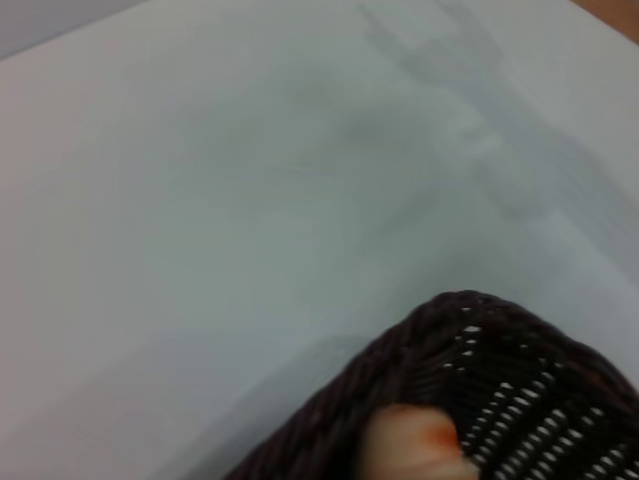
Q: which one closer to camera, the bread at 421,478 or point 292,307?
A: the bread at 421,478
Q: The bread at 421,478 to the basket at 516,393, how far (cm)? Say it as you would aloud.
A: seven centimetres
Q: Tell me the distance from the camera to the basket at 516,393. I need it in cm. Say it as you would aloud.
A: thirty-seven centimetres
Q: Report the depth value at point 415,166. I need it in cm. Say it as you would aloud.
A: fifty-five centimetres
